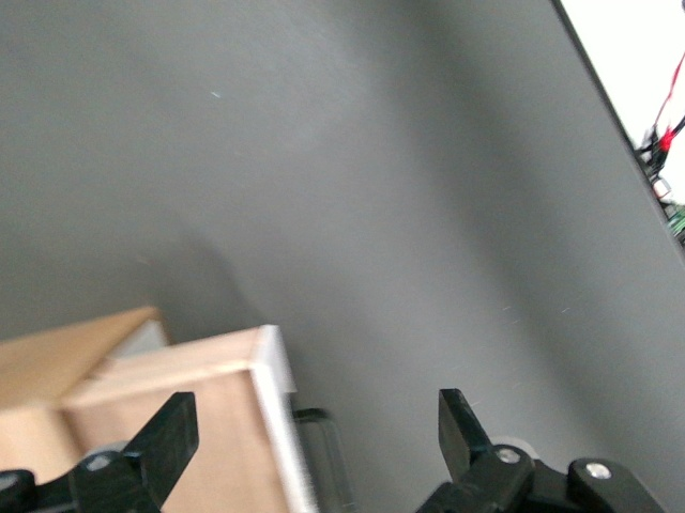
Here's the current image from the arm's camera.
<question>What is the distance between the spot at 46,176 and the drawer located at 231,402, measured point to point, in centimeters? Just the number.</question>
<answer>33.1</answer>
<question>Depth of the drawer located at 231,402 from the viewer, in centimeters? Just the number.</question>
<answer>36.4</answer>
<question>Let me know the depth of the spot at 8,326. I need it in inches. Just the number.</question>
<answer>19.5</answer>
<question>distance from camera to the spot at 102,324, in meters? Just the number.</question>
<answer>0.467</answer>
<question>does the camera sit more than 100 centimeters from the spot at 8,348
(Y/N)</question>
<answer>N</answer>
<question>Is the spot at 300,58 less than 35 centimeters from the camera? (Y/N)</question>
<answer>N</answer>
